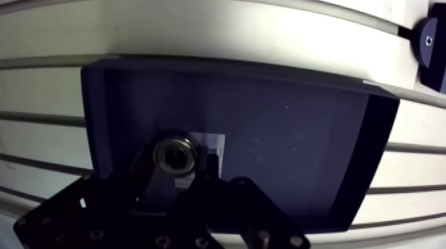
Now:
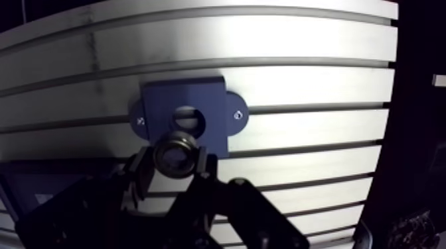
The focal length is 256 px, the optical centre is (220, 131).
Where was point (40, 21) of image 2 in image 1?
out of view
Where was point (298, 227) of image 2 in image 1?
out of view
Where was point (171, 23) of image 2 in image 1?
out of view
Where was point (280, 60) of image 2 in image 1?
out of view
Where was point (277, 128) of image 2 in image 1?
out of view
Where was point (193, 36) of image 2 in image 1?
out of view
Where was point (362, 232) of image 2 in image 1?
out of view
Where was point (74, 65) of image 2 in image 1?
out of view
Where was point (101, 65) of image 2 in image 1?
out of view
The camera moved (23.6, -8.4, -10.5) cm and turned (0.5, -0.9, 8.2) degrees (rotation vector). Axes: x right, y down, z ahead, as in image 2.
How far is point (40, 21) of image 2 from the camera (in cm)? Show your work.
In image 1: out of view, so can't triangulate
Depth by eye ≈ 20.1 cm
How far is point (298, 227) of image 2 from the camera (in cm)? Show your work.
In image 1: out of view, so can't triangulate
Depth by eye ≈ 33.1 cm
